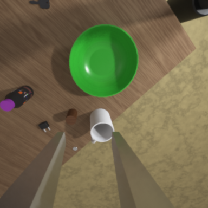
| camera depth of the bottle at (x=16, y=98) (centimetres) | 32.3 |
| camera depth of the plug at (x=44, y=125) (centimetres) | 45.0 |
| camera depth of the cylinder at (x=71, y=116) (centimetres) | 40.6 |
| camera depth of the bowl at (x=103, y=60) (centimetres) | 39.7 |
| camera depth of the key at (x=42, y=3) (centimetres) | 32.0 |
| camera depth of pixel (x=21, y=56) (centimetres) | 36.5 |
